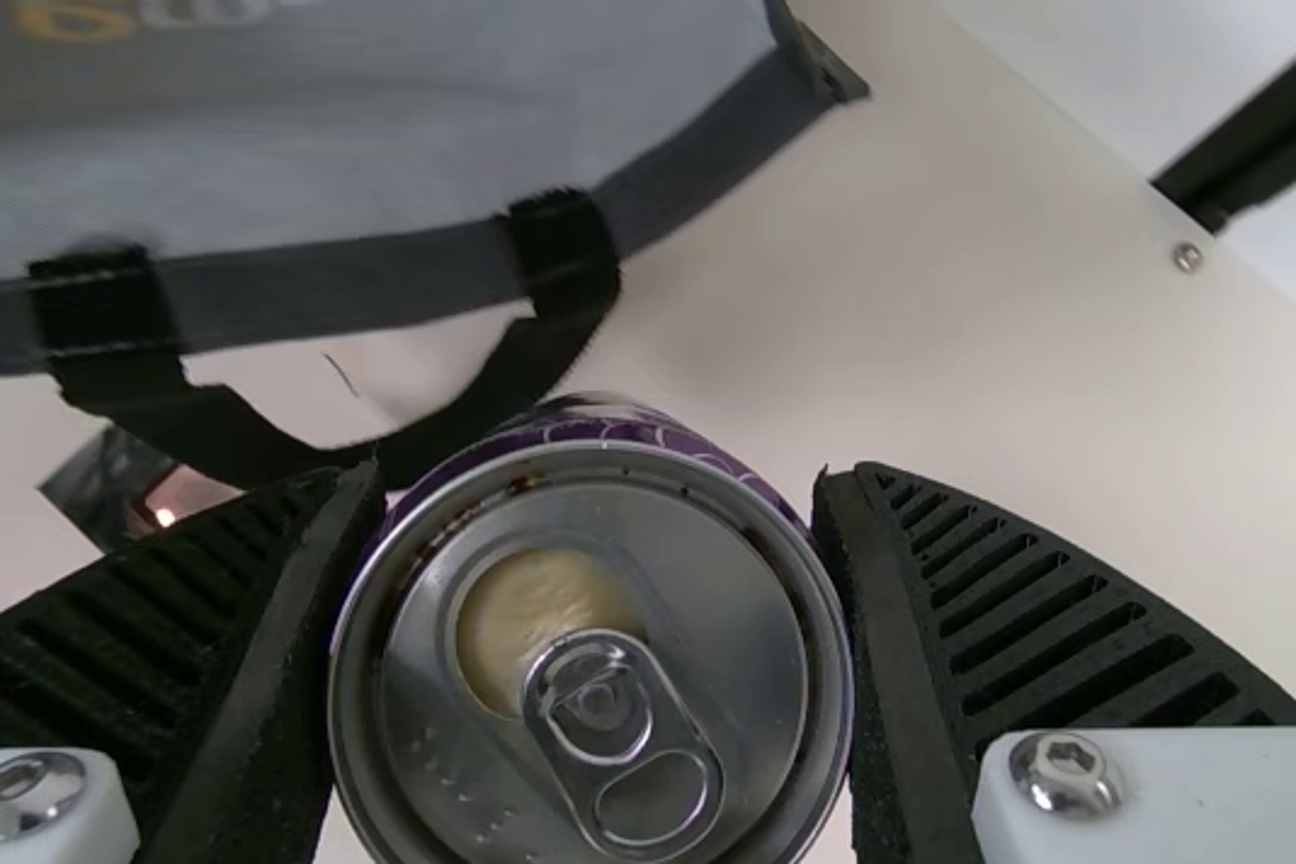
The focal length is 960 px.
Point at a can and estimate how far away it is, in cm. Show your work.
Position in the image: (590, 675)
Edge pixels: (363, 573), (832, 807)
Size in pixels = sqrt((832 - 363)^2 + (807 - 573)^2) = 524 px
Actual size: about 5.5 cm
Distance from the camera = focal length * actual size / size in pixels = 960 * 5.5 / 524 = 10.1 cm
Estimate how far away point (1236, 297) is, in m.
0.437
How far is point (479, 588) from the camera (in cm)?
9.9
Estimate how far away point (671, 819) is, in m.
0.096
